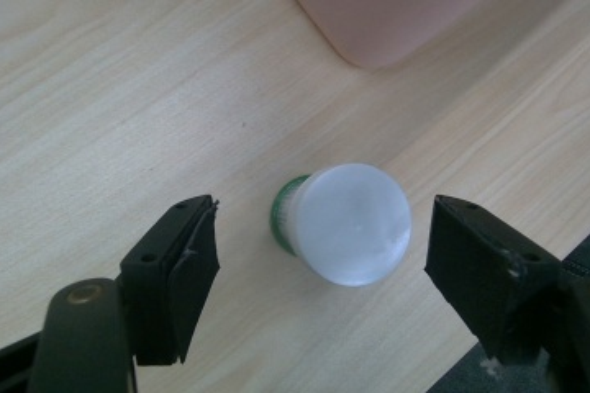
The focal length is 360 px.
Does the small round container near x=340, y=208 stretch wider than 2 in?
No.
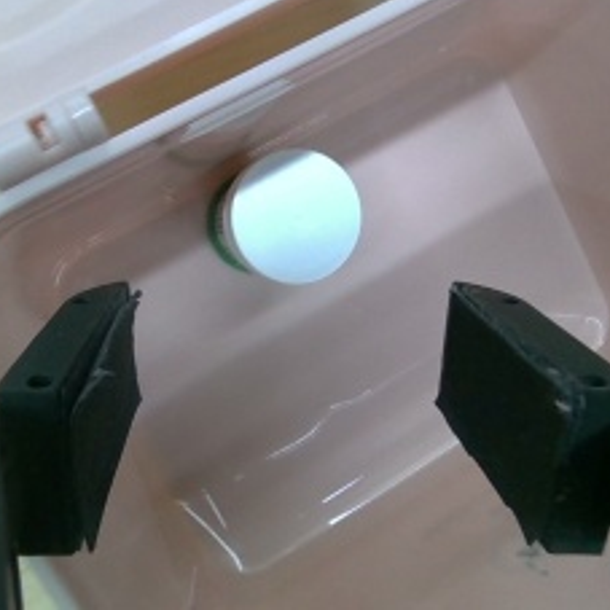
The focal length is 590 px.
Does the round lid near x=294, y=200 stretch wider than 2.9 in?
No.
